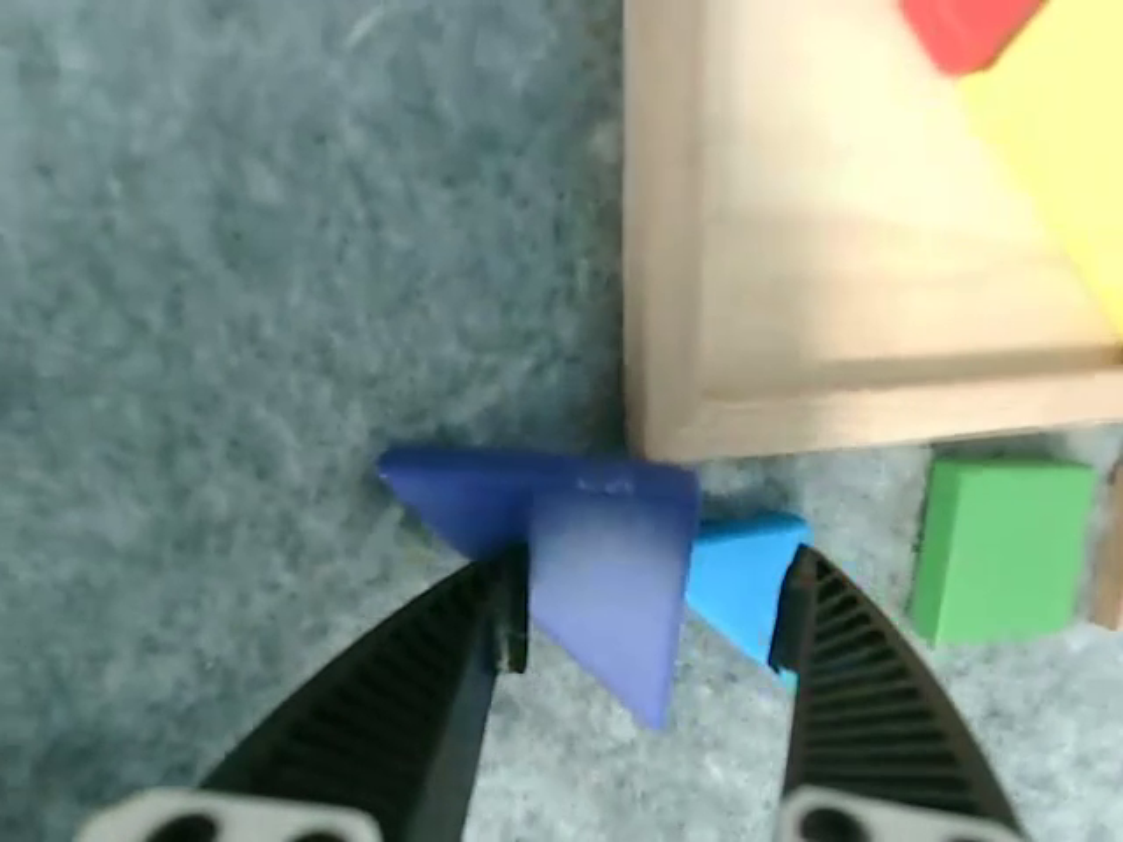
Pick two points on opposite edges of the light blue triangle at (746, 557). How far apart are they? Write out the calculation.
Physical span ≈ 2.2 cm
Endpoints: (719, 632), (763, 512)
Span in the image = √((763 - 719)² + (632 - 512)²) = 128 px
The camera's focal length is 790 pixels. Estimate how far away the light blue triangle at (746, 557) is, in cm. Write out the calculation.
Distance from the camera = focal length × physical span / span in the image = 790 × 2.2 / 128 = 13.6 cm
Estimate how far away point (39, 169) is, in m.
0.099
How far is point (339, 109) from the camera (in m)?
0.109
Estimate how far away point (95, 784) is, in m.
0.115
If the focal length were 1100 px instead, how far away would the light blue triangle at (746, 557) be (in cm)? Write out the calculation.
Distance from the camera = focal length × physical span / span in the image = 1100 × 2.2 / 128 = 18.9 cm
